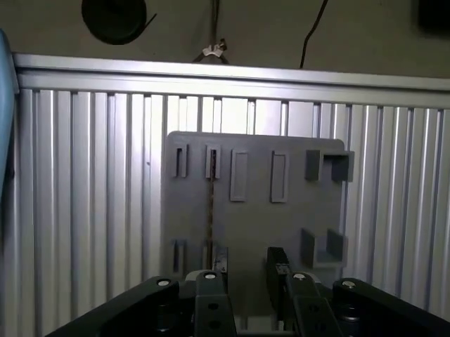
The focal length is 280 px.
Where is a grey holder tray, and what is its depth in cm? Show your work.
Position in the image: (278, 184)
Edges: (250, 314), (259, 135)
Size in the image = sqrt((259 - 250)^2 + (314 - 135)^2) = 179 px
Physical size ≈ 21.3 cm
Depth = focal length * physical size / size in the image = 280 * 21.3 / 179 = 33.3 cm
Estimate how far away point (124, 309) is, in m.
0.09
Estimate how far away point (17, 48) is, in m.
1.05
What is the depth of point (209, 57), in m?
0.78
